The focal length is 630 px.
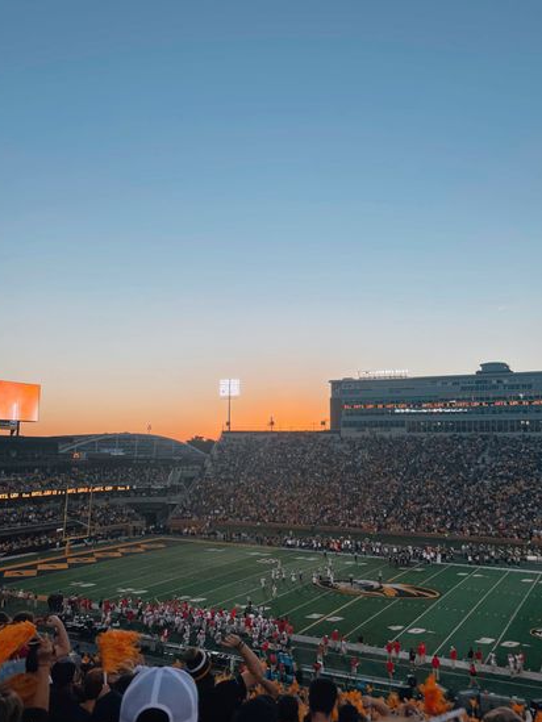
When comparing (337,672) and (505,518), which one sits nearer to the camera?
(337,672)

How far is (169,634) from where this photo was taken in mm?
25005

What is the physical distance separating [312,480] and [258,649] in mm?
38033

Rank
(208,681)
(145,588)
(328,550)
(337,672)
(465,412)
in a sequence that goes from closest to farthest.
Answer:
(208,681) → (337,672) → (145,588) → (328,550) → (465,412)

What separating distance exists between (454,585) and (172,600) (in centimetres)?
1451

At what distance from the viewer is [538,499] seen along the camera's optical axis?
48.5 m

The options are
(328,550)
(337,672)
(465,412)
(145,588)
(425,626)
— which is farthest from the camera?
(465,412)

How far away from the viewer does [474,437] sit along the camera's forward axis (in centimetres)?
6619

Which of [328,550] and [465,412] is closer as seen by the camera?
[328,550]

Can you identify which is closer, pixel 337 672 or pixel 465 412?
pixel 337 672

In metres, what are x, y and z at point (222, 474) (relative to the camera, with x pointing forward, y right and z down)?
(66.22, -5.01, 11.89)

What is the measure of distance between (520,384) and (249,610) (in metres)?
50.6

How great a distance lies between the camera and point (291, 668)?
64.7 ft

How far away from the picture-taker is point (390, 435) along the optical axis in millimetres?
71471

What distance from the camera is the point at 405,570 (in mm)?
37198

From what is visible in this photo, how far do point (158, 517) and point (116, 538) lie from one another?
1082 cm

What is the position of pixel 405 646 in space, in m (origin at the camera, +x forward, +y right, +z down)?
(23.28, 4.97, 10.54)

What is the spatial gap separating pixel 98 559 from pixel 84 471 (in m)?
22.8

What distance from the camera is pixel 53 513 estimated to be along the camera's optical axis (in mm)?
51245

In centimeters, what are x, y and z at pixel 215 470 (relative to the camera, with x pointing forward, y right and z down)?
(6760, -596, 1171)

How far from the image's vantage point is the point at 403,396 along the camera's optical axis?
7411 cm

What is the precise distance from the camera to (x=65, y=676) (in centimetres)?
541

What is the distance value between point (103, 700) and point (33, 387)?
53.6 metres
